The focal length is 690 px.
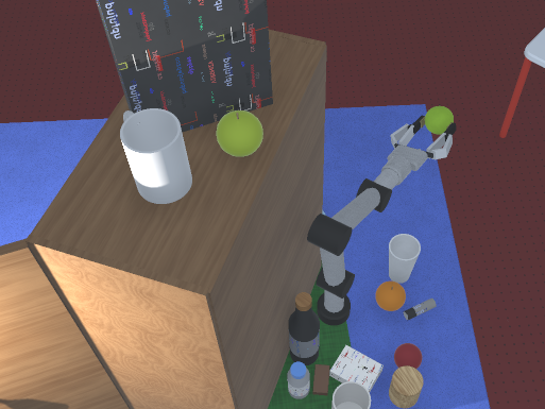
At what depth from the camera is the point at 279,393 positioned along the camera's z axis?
1.377m

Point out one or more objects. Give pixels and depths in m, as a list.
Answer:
- mug [162,166]: 0.812 m
- bottle [304,330]: 1.288 m
- cylinder [406,387]: 1.297 m
- block [321,379]: 1.373 m

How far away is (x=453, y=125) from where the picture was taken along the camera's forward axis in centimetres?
156.8

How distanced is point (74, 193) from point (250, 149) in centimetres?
22.7

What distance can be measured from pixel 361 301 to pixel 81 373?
62.3cm

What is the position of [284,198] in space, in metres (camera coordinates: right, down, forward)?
(0.018, -0.009, 1.022)

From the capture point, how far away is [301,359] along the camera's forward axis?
138.5 centimetres

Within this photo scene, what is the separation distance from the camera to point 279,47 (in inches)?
40.52

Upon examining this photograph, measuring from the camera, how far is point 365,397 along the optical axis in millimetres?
1288

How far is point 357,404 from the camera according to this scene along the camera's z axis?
4.435ft

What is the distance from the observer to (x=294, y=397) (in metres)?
1.367

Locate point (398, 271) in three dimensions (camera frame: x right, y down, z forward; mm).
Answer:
(270, 143, 1462)

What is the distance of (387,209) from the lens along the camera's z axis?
64.13 inches

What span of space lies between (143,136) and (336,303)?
68.0cm
